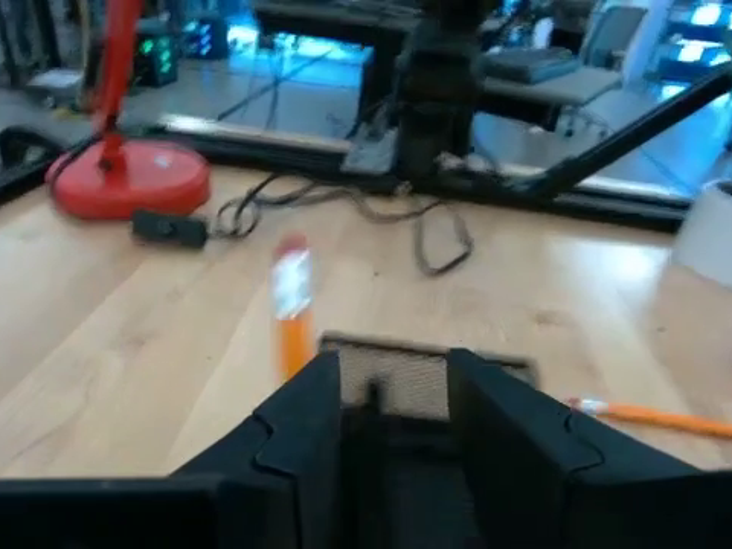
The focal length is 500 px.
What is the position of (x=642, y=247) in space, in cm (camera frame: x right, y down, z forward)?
(28.3, -2.7, 51.6)

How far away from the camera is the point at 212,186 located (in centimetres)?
51.2

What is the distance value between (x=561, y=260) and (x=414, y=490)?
12.33 inches

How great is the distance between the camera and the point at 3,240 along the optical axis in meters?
0.375

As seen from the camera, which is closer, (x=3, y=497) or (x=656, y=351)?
(x=3, y=497)

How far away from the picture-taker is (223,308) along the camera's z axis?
0.335 meters

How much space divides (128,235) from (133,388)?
187 mm

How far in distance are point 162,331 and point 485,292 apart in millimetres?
244

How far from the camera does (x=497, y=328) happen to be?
14.03 inches

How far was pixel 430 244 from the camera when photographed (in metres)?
0.462

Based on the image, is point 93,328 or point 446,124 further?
point 446,124

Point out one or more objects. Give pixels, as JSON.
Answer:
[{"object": "orange marker", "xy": [292, 311]}]

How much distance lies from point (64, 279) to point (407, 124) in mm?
367

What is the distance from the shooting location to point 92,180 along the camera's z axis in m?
0.423

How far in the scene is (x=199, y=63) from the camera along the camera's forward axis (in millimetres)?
5179

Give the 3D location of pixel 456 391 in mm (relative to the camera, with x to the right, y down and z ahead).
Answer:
(18, 23, 97)

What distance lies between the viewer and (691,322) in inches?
15.62

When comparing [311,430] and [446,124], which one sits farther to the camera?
[446,124]
